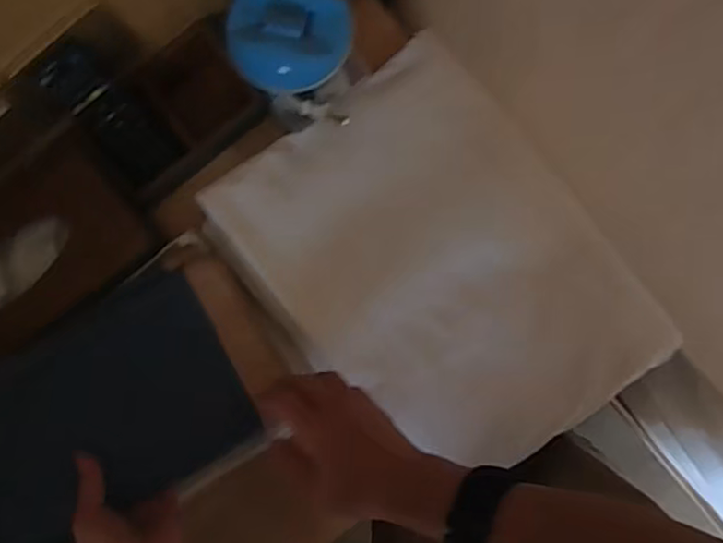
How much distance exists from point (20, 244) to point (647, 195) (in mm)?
621

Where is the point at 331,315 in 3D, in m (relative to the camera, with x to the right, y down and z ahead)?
(-0.027, 0.038, 0.532)

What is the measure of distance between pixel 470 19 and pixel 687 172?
271 mm

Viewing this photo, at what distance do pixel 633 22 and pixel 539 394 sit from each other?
1.293ft

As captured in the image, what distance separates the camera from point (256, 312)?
1.812 ft

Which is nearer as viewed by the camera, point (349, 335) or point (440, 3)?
point (349, 335)

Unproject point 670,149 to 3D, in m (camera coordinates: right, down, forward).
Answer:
(0.313, -0.124, 0.648)

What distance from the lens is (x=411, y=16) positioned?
2.176 ft

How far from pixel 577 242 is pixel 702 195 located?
0.580ft

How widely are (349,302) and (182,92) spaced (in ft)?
0.79

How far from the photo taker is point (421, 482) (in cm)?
40.1

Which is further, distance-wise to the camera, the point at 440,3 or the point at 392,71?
the point at 440,3

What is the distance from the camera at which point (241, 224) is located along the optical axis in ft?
1.74

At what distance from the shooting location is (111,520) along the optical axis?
0.43m

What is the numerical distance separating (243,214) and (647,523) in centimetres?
37.1

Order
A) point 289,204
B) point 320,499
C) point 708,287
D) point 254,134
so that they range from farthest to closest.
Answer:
point 708,287, point 254,134, point 289,204, point 320,499

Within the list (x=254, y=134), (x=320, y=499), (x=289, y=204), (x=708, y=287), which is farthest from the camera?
(x=708, y=287)

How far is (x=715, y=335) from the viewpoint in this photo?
0.65 m

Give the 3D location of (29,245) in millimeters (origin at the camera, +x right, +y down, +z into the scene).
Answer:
(-310, -25, 547)

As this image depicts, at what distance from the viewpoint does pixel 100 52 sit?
0.47 meters

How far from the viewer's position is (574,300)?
560 millimetres

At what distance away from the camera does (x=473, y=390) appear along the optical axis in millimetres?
543

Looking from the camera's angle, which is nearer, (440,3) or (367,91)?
(367,91)
